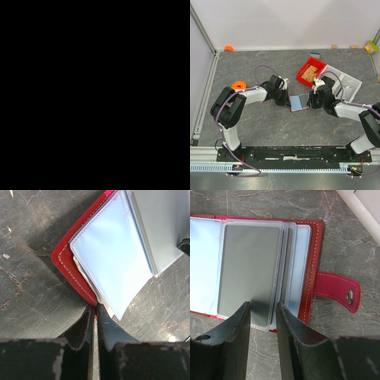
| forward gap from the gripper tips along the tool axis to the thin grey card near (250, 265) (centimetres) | 3 |
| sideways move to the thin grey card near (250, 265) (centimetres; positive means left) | +1 |
